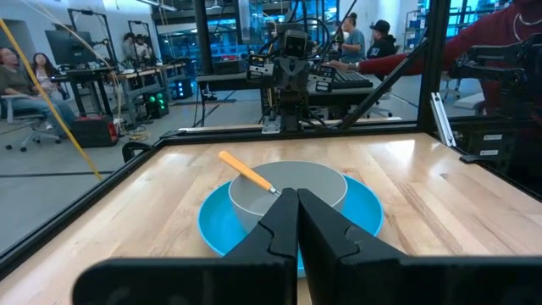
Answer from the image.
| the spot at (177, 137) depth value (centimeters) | 78.9 |
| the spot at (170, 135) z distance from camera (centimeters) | 81.5 |
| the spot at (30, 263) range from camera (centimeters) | 35.4 |
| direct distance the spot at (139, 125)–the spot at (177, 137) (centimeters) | 417.2 |
